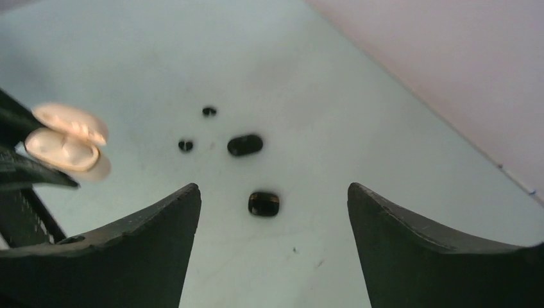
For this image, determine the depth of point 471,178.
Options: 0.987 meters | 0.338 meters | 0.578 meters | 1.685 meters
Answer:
0.578 meters
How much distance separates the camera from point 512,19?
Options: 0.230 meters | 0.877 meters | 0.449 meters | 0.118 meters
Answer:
0.449 meters
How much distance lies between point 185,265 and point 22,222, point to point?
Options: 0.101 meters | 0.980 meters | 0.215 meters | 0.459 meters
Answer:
0.459 meters
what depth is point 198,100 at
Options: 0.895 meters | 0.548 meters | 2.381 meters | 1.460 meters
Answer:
0.548 meters
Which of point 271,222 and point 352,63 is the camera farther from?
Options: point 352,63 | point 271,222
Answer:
point 352,63
